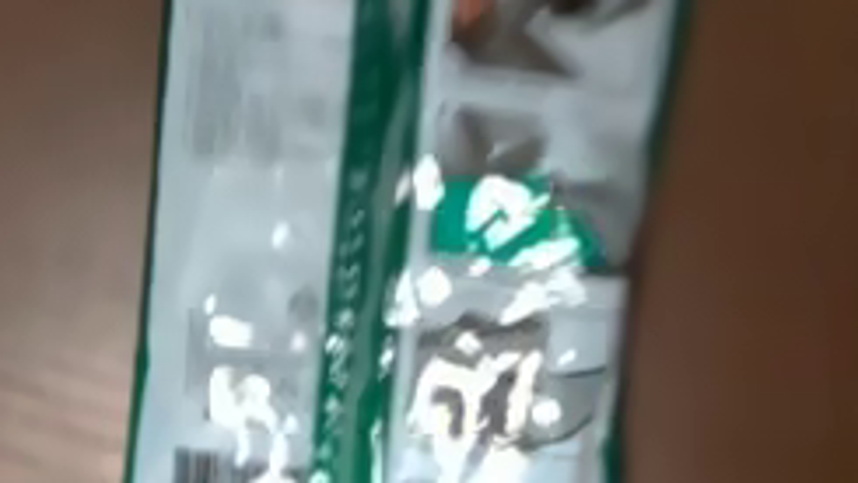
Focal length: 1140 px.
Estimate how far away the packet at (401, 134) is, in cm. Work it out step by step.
Real span ≈ 13.1 cm
Edges: (159, 107), (653, 164)
Span in the image = √((653 − 159)² + (164 − 107)²) = 497 px
Distance = focal length × real span ÷ span in the image = 1140 × 13.1 ÷ 497 = 30.0 cm
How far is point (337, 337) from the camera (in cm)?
29.8
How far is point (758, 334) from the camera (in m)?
0.31
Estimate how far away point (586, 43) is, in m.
0.28
